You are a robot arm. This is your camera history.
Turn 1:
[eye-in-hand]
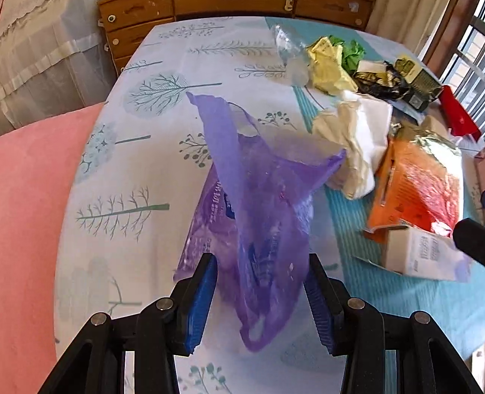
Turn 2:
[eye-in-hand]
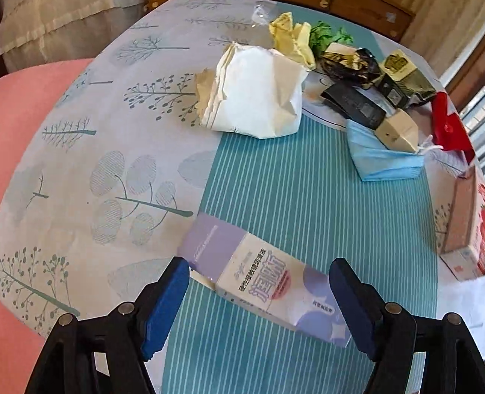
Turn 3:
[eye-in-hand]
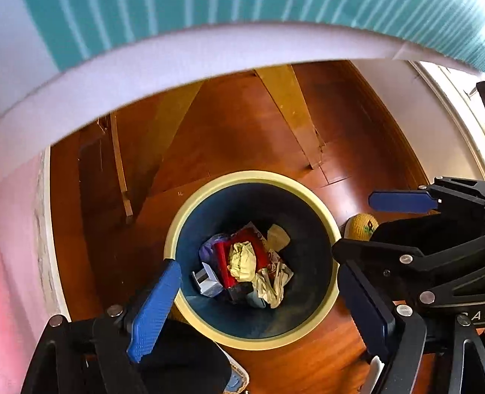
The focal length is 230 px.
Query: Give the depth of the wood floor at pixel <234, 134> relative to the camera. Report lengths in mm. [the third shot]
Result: 633 mm
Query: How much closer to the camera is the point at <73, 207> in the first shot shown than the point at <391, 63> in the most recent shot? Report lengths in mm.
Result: 356 mm
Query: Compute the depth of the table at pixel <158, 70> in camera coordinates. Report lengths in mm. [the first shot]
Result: 298 mm
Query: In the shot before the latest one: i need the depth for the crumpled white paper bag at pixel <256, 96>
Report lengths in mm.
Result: 174 mm
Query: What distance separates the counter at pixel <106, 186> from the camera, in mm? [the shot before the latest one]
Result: 180 mm
